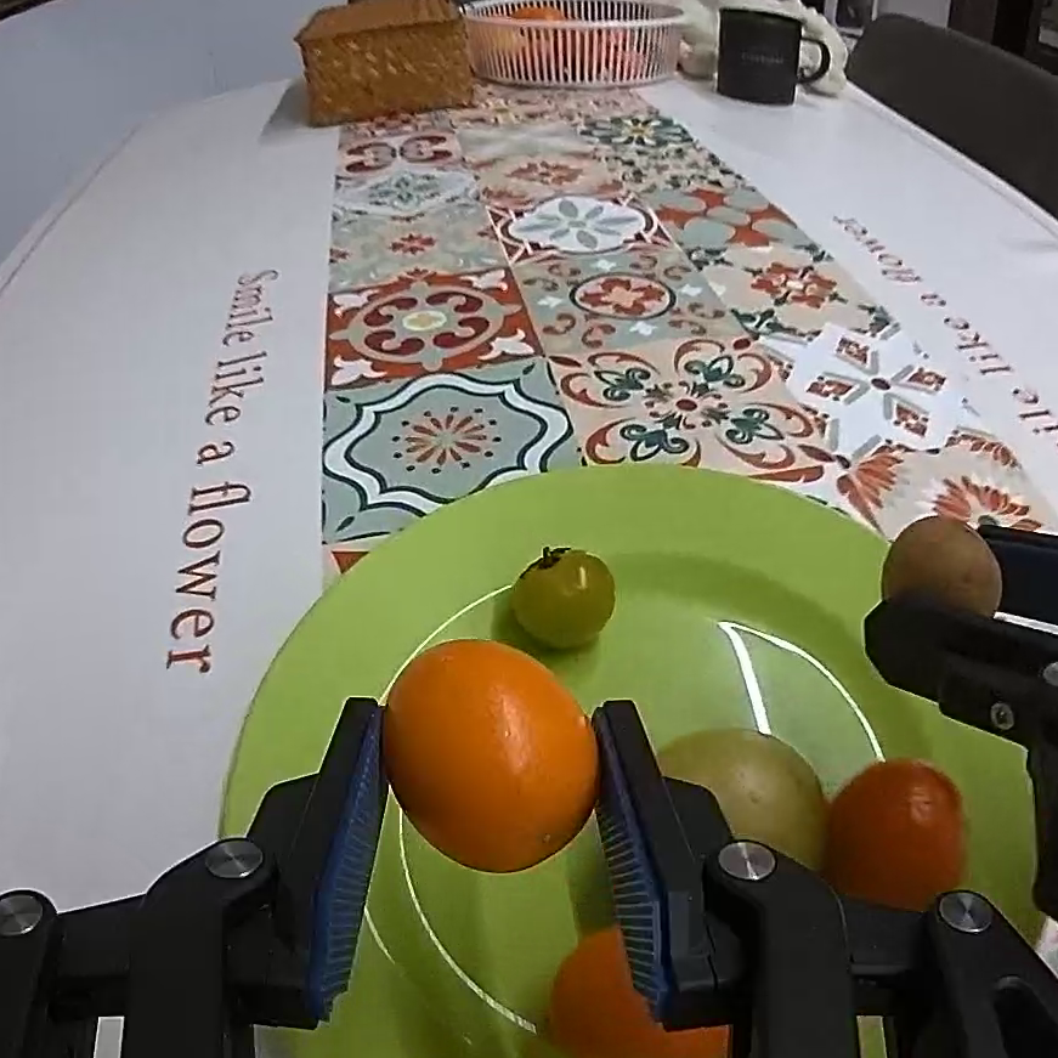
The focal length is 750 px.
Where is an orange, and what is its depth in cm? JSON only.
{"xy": [486, 745], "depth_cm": 9.6}
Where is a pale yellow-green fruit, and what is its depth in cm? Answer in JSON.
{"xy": [763, 782], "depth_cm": 14.1}
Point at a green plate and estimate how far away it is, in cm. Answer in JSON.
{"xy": [750, 586], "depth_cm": 22.0}
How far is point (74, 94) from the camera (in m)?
1.325
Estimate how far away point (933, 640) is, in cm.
11.4
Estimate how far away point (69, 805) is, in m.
0.193
